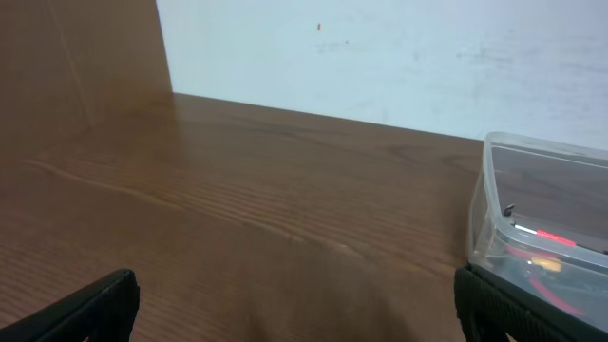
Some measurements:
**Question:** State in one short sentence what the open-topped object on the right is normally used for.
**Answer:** It is normally used for holding or storing small items.

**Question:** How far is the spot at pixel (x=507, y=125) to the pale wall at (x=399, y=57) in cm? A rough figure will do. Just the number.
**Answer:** 22

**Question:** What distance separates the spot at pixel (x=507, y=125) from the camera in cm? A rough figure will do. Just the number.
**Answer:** 53

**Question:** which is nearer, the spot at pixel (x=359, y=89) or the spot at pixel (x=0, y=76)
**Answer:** spot at pixel (x=0, y=76)

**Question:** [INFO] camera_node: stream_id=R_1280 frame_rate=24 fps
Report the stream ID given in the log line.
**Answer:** The stream ID is R_1280.

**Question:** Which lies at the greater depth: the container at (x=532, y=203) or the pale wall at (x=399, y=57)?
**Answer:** pale wall

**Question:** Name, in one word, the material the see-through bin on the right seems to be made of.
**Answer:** Plastic

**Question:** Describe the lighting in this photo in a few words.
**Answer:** Dim and somewhat uneven

